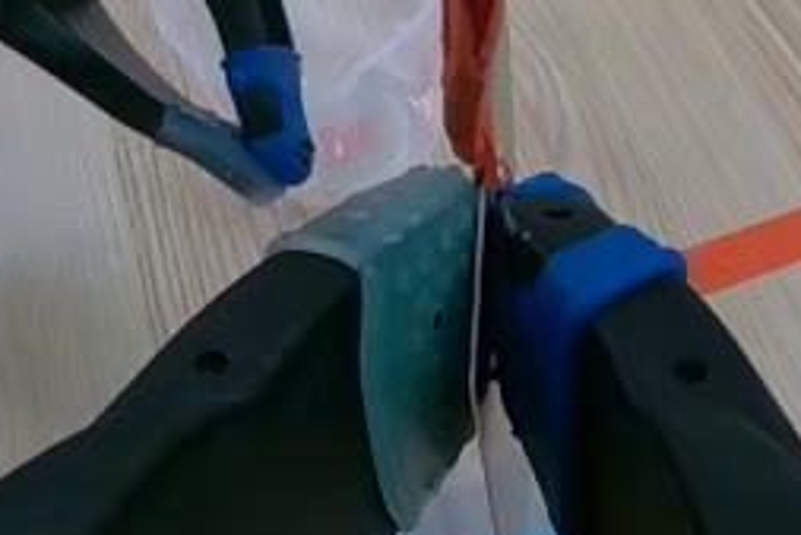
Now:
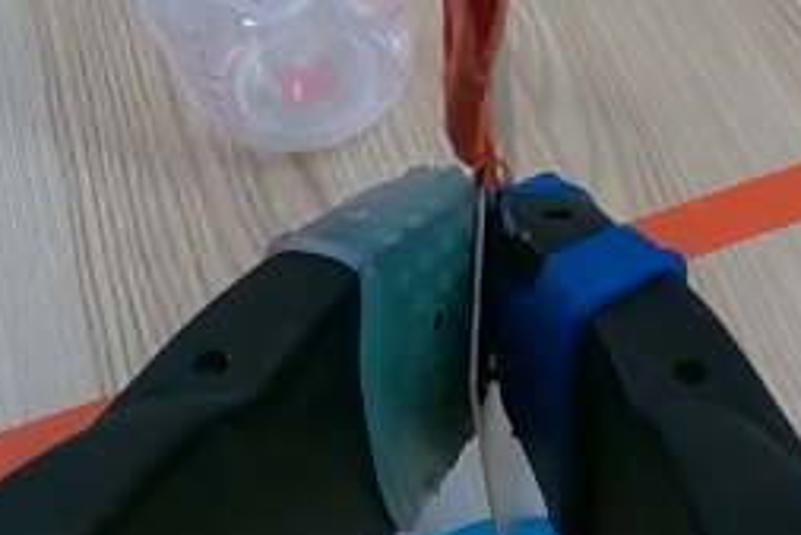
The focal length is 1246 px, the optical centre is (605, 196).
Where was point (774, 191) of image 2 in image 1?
[767, 237]
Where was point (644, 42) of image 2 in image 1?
[651, 98]
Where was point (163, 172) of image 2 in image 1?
[221, 222]
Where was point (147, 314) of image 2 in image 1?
hidden
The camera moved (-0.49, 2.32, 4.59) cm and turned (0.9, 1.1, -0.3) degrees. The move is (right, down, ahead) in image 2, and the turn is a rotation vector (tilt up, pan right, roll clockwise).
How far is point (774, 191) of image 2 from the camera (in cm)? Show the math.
Match in image 1: (767, 237)
Lens distortion: small
With the camera's turn undone = (767, 237) rotated by (-0.9, -1.1, 0.3) degrees = (743, 257)
Shift in y = 257 − 191 = 66 px
Pixels from centre = 257 − 196 = 61 px
Depth = (focal length × move down − pixels from centre × move ahead) / shift = (1246 × 2.32 − 61 × 4.59) / 66 = (2890.72 − 279.99) / 66 = 2610.73 / 66 = 39.6 cm
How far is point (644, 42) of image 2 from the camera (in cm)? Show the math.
Match in image 1: (651, 98)
Lens distortion: small
With the camera's turn undone = (651, 98) rotated by (-0.9, -1.1, 0.3) degrees = (627, 118)
Shift in y = 118 − 42 = 76 px
Pixels from centre = 118 − 196 = -78 px
Depth = (focal length × move down − pixels from centre × move ahead) / shift = (1246 × 2.32 − (-78) × 4.59) / 76 = (2890.72 − (-358.02)) / 76 = 3248.74 / 76 = 42.7 cm
